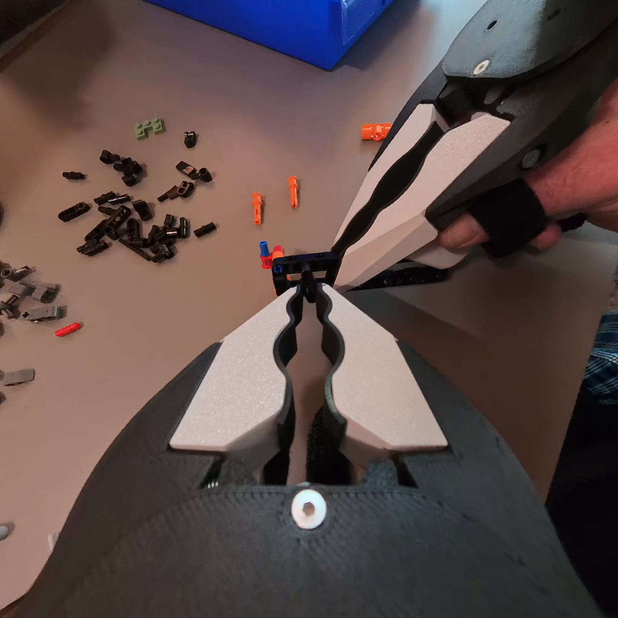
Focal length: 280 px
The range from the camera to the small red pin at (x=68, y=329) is 7.6 inches.
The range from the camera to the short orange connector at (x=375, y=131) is 8.8 inches.
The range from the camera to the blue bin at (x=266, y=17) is 9.9 inches.
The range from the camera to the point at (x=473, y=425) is 2.6 inches.
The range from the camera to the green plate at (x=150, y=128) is 10.0 inches.
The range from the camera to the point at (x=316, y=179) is 8.7 inches.
